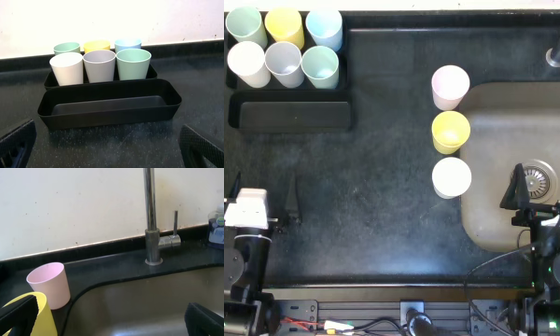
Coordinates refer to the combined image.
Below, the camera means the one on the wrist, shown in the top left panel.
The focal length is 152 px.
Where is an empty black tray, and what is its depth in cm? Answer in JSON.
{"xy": [110, 114], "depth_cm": 26.6}
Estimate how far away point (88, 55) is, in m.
0.38
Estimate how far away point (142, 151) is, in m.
0.23
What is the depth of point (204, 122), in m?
0.27
